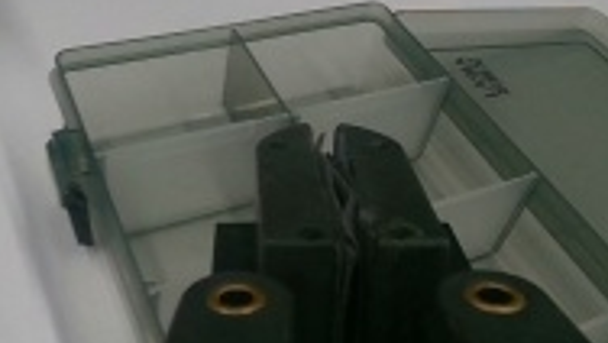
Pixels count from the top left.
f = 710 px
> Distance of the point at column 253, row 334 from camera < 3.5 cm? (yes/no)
No.
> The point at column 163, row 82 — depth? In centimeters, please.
25.3 cm.
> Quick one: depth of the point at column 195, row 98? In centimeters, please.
26.7 cm.
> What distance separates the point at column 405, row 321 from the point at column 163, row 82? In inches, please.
7.5 in.
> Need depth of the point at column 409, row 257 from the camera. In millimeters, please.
79 mm.
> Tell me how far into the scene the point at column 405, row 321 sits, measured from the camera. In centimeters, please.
8.1 cm.
